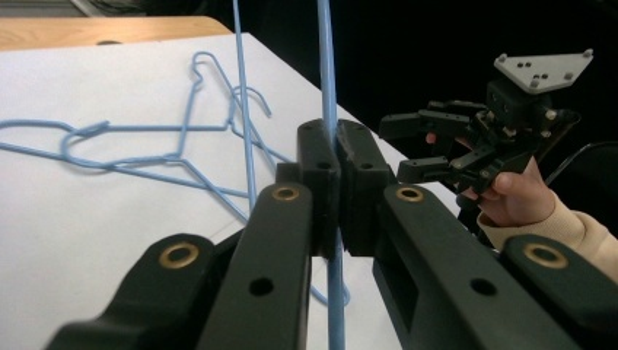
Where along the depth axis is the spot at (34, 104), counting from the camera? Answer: 30.1 cm.
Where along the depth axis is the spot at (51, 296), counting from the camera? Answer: 20.7 cm.
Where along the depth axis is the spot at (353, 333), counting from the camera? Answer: 28.2 cm.
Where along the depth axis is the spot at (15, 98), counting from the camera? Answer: 29.6 cm.
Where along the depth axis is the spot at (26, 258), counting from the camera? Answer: 21.6 cm.
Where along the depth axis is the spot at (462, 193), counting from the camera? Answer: 34.4 cm.
